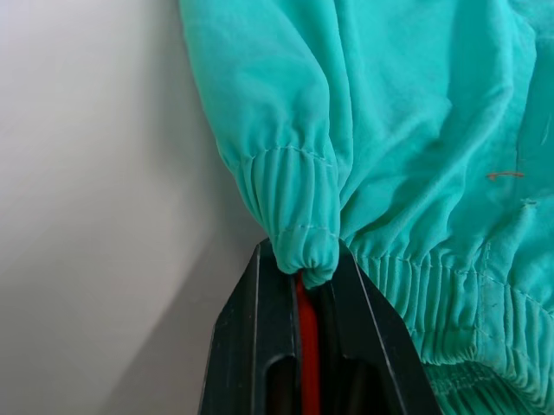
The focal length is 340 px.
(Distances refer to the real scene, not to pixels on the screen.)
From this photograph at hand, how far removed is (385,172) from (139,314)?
7.8cm

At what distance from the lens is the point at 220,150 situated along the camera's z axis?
79mm

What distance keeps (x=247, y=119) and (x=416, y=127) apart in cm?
6.1

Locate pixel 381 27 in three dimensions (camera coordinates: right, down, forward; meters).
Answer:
(0.035, -0.060, 0.112)

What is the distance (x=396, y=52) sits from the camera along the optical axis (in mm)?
113

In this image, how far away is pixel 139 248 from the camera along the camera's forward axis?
0.09 meters

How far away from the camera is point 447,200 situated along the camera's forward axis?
0.343ft

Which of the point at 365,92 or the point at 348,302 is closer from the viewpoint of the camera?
the point at 348,302

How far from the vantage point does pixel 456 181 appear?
0.354 ft

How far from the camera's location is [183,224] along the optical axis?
0.09m

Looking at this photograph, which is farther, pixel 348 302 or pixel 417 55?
pixel 417 55

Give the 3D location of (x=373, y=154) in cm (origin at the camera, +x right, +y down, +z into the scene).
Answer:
(2.8, -1.5, 9.8)

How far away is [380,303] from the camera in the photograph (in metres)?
0.07

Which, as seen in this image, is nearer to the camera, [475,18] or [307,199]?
[307,199]

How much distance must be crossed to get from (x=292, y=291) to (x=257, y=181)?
2.4 cm

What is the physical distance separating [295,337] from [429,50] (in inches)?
4.29

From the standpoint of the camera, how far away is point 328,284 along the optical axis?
67mm

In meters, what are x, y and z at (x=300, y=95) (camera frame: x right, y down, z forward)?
(0.005, -0.026, 0.080)

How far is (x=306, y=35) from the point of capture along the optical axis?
0.307 ft

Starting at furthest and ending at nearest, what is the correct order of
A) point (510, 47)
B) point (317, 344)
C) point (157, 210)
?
1. point (510, 47)
2. point (157, 210)
3. point (317, 344)

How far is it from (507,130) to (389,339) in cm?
10.2

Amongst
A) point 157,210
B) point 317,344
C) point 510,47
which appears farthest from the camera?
point 510,47
